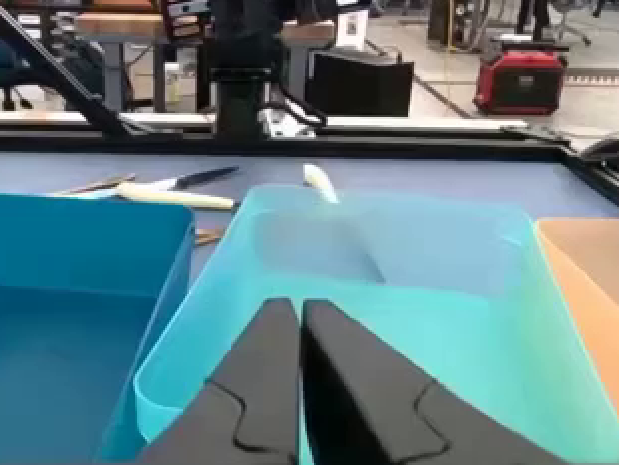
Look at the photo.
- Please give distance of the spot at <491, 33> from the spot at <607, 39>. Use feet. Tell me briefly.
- Roughly 3.2 ft.
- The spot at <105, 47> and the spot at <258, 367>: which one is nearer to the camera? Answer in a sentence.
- Pretty sure it's the spot at <258, 367>.
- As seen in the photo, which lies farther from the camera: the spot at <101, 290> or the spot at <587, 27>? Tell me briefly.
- The spot at <587, 27>, I'd say.
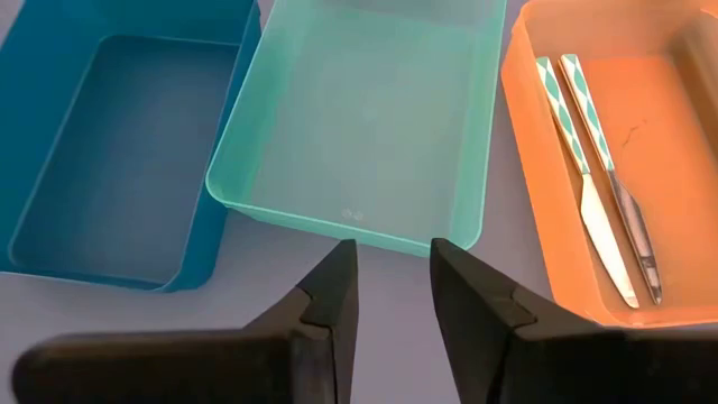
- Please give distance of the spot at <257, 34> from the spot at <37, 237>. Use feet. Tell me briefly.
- Roughly 0.8 ft.
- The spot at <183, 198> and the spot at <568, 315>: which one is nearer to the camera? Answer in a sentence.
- Pretty sure it's the spot at <568, 315>.
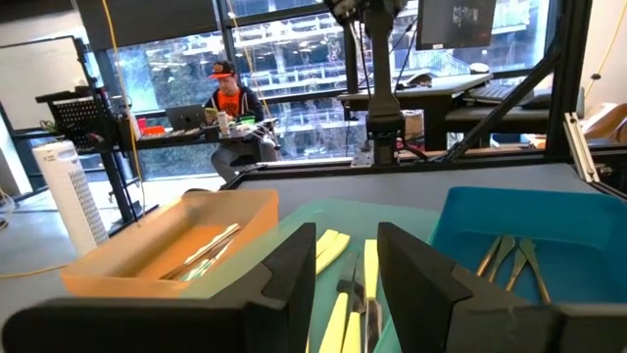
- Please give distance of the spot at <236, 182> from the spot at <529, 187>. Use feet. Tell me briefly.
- Roughly 2.1 ft.
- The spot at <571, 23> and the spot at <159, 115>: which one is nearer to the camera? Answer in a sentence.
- Pretty sure it's the spot at <571, 23>.
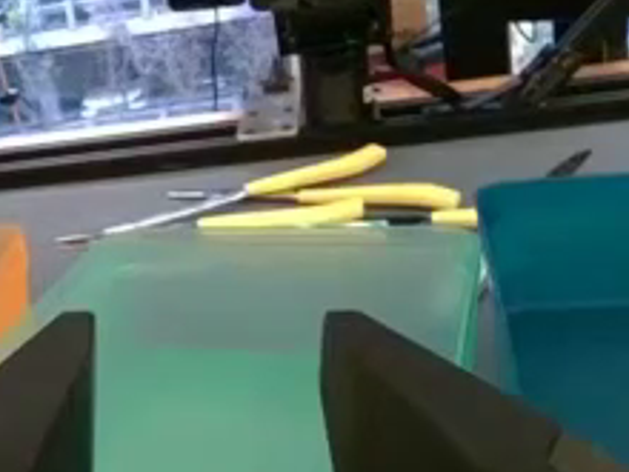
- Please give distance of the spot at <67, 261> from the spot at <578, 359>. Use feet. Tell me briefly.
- Roughly 1.1 ft.
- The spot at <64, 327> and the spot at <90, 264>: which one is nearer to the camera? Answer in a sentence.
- Pretty sure it's the spot at <64, 327>.
